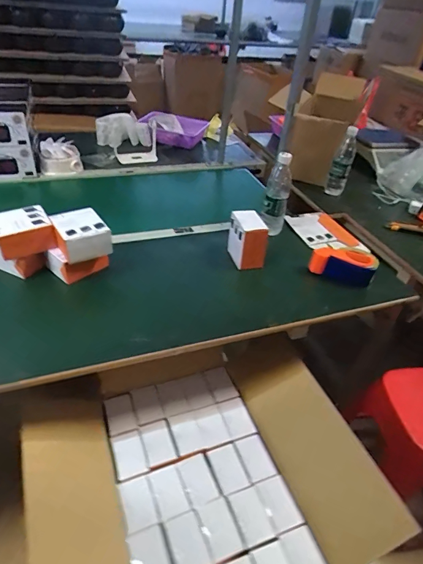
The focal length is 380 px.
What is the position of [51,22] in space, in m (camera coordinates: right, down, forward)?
(-0.703, -1.141, 1.660)

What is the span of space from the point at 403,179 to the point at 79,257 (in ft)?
3.642

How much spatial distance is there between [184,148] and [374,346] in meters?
1.130

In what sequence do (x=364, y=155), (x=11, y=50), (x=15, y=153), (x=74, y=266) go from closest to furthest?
(x=74, y=266)
(x=15, y=153)
(x=364, y=155)
(x=11, y=50)

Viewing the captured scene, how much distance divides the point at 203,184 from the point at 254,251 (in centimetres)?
67.2

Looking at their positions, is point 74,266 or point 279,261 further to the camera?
point 279,261

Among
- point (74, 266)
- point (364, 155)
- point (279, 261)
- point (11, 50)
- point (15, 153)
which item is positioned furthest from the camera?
point (11, 50)

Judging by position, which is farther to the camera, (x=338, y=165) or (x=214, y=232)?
(x=338, y=165)

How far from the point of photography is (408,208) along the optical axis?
1235mm

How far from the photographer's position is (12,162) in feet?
3.750

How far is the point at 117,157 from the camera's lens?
4.393 feet

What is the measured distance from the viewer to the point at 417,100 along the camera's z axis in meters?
1.496

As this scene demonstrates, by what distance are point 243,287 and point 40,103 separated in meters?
1.418

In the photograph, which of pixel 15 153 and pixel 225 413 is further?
pixel 15 153

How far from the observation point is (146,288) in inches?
38.66

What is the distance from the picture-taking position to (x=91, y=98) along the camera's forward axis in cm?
175.3

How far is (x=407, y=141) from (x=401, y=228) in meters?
0.458

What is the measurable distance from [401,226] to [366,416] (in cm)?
64.3

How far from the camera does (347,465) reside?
2.429 feet

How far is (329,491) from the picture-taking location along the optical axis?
0.734 metres

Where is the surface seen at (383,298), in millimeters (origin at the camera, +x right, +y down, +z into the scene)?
(398, 38, 873)

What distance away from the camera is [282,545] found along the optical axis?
0.689m

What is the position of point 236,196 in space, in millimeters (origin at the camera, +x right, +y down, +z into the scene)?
(94, -318, 1399)
